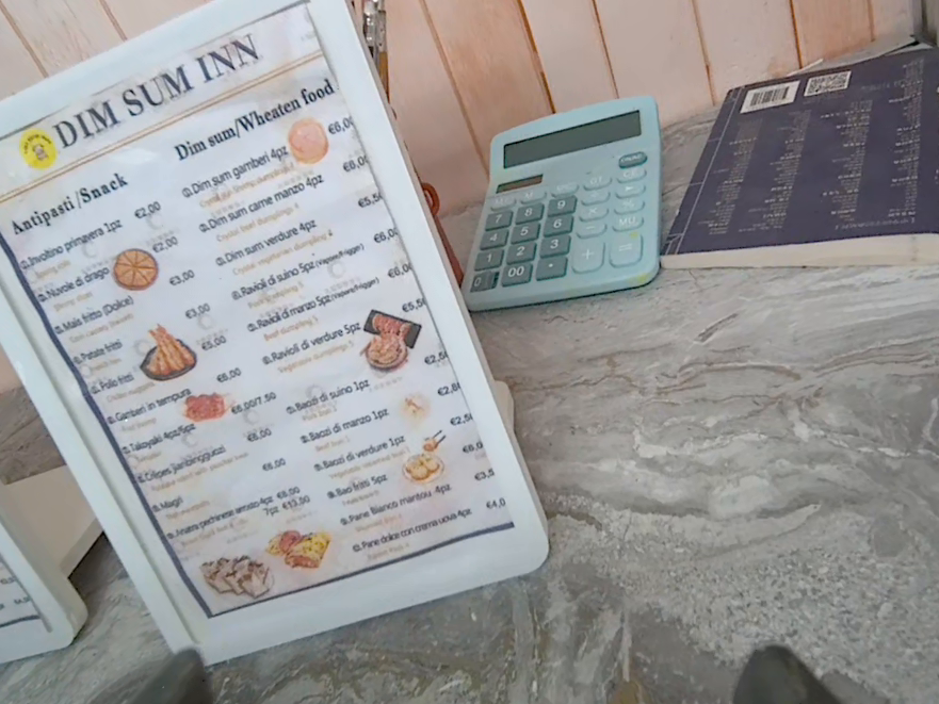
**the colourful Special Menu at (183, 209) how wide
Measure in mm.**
137 mm.

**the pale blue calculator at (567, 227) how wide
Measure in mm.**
117 mm.

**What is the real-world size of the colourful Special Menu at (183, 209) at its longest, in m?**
0.197 m.

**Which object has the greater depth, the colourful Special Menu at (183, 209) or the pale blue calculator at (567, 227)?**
The pale blue calculator.

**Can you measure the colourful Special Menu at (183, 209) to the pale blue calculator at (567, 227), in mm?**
239 mm.

